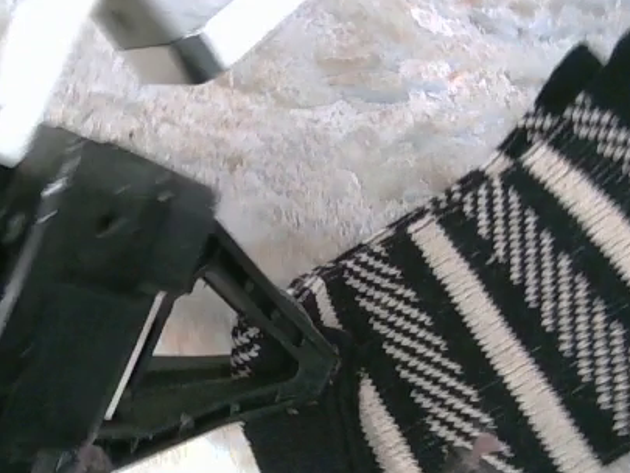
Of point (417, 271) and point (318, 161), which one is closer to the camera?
point (417, 271)

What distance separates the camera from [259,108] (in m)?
0.222

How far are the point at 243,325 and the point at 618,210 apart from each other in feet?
0.362

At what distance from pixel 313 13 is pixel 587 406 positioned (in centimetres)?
16.2

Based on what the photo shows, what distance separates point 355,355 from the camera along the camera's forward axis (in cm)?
18.1

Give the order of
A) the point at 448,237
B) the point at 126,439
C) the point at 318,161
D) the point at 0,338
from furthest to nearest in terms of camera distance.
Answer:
the point at 318,161
the point at 448,237
the point at 126,439
the point at 0,338

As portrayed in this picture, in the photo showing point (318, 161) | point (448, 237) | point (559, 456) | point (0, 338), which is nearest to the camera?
point (0, 338)

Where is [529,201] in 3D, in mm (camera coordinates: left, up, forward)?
(-62, 10, 185)

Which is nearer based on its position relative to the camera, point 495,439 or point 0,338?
point 0,338

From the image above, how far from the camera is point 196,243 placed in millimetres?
98

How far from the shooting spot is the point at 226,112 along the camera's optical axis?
0.735 feet

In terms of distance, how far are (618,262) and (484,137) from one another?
0.057 m

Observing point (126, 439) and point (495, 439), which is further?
point (495, 439)

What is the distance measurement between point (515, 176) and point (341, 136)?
5.9 centimetres

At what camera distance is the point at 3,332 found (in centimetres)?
7.9

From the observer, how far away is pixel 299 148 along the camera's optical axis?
0.214 meters

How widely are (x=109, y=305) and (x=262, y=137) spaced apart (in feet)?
0.455

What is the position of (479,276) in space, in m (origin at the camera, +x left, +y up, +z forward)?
(-0.048, -0.012, 0.181)

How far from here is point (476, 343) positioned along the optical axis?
0.578ft

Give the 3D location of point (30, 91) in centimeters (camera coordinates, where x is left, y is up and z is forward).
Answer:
(4.9, 2.5, 10.2)

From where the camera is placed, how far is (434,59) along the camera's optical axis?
217mm

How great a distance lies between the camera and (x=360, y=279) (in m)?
0.188
